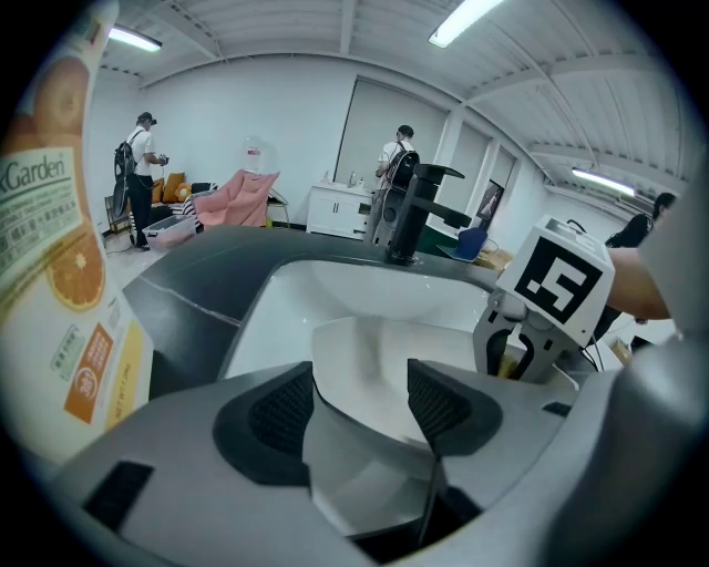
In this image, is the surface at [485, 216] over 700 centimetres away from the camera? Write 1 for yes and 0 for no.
0

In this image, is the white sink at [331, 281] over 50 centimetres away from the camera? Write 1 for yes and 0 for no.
0

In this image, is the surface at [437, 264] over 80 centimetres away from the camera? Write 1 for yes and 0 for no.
0

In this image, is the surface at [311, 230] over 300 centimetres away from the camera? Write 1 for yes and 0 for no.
0

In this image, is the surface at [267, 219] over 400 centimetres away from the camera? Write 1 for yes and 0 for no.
0

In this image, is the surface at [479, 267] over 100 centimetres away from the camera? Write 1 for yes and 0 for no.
0

